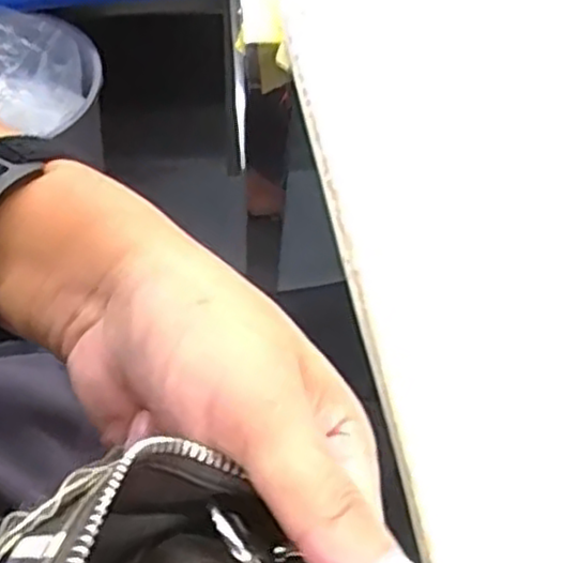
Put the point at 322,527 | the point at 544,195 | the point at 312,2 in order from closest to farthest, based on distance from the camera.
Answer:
the point at 322,527, the point at 312,2, the point at 544,195

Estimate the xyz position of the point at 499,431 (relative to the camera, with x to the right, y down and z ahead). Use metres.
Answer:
(0.272, 0.187, 0.979)

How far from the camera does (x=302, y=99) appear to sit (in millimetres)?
394

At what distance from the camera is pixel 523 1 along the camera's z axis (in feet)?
1.815

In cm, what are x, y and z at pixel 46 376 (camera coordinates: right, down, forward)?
(-11.9, 4.8, 39.2)

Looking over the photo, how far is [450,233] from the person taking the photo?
2.786ft

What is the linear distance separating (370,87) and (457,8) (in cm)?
16.0

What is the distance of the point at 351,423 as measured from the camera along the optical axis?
0.741 ft

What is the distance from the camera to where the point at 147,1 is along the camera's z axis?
1.056 meters

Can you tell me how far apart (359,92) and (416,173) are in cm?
11.1

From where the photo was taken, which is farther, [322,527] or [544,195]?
[544,195]

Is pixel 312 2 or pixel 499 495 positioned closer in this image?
pixel 312 2

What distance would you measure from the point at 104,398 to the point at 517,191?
64.5cm

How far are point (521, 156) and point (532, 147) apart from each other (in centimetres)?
1.6

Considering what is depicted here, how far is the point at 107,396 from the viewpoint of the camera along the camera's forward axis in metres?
0.237

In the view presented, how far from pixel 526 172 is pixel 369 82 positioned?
19.3cm

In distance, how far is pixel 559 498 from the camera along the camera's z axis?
0.957m

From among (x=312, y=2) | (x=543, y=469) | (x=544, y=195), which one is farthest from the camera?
(x=543, y=469)

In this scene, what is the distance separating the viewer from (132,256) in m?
0.233

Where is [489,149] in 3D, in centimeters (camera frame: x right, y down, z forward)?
(20.4, -13.0, 74.8)

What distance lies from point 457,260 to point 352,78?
266mm

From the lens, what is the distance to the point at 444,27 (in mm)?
594

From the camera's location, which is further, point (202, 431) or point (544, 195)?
point (544, 195)
